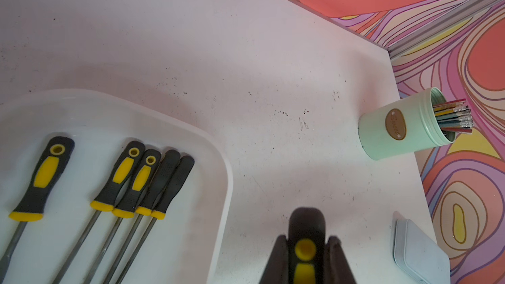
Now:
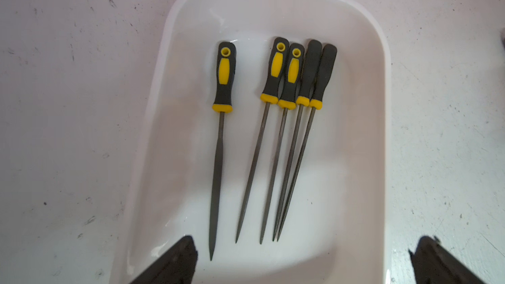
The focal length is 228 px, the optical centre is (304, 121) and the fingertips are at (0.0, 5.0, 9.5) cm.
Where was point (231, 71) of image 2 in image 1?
[57, 172]
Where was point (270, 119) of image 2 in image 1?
[96, 229]
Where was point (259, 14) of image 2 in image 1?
[115, 121]
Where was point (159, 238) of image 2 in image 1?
out of view
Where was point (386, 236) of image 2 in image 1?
out of view
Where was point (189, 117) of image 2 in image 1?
out of view
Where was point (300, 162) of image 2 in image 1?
[120, 281]
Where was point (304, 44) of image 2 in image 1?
[162, 152]
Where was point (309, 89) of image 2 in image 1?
[155, 199]
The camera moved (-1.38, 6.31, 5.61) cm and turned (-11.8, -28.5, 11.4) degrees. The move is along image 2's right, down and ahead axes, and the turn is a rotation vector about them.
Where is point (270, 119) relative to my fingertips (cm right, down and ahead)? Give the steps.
Match in image 1: (96, 229)
Lens distortion: small, but non-square pixels can throw off triangulation
Depth by eye ≈ 21.9 cm
Right of the camera = (x − centre x) × depth / focal length = (270 − 304) × 21.9 / 228 = -3.3 cm
Down from the camera = (y − centre y) × depth / focal length = (119 − 121) × 21.9 / 228 = -0.2 cm
From the fingertips = (right, down, depth) − fingertips = (-3.3, -0.2, 21.9) − (0.0, 5.0, 9.5) = (-3.3, -5.2, 12.4) cm
Between the fingers? no
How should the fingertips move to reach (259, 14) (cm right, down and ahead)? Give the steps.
Match in image 1: (115, 121)
Lens distortion: small, but non-square pixels can throw off triangulation
Depth by eye ≈ 20.3 cm
Right of the camera ≈ -4.0 cm
Down from the camera ≈ -8.9 cm
From the fingertips = (right, down, depth) − fingertips = (-4.0, -8.9, 20.3) − (0.0, 5.0, 9.5) = (-4.0, -13.9, 10.8) cm
Between the fingers? no
